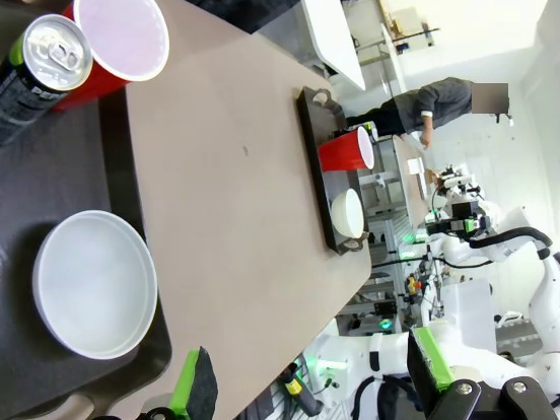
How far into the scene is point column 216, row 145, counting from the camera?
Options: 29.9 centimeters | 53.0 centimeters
53.0 centimeters

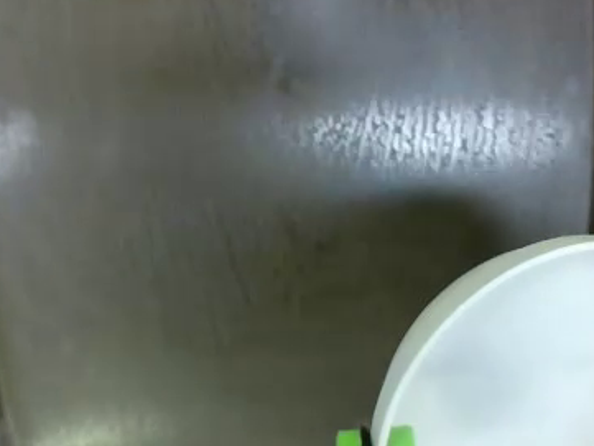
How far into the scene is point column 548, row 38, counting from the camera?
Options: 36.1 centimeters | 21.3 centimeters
21.3 centimeters

